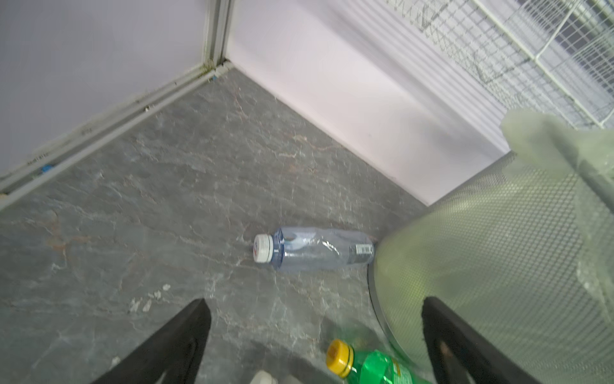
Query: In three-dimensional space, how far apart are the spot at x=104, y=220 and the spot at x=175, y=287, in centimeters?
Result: 10.7 cm
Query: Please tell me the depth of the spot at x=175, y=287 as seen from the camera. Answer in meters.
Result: 0.243 m
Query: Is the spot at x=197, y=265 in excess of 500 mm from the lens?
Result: No
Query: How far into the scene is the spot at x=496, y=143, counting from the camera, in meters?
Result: 0.470 m
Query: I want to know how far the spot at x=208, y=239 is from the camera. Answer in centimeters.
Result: 28.3 cm
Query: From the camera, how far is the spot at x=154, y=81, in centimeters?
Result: 38.9 cm
